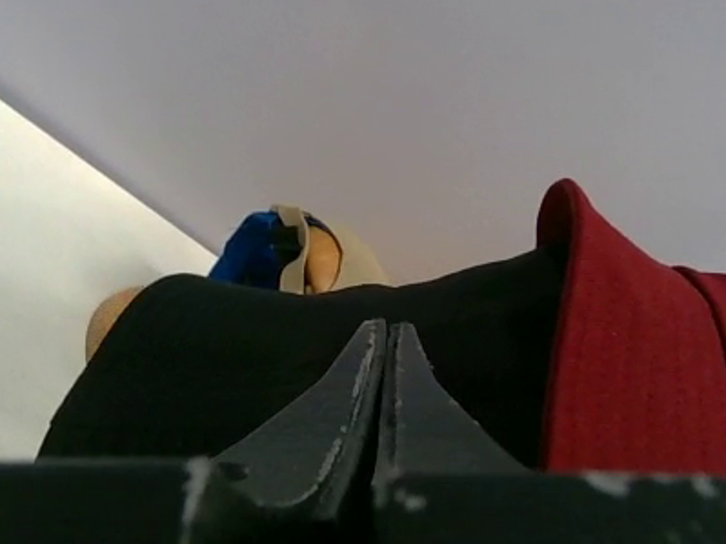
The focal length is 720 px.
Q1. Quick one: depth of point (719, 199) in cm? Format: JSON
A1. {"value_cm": 89.8}

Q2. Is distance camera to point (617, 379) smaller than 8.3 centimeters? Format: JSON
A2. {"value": false}

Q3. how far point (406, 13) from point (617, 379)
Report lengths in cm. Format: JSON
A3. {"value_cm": 52.4}

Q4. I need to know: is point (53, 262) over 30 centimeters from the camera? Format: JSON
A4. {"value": true}

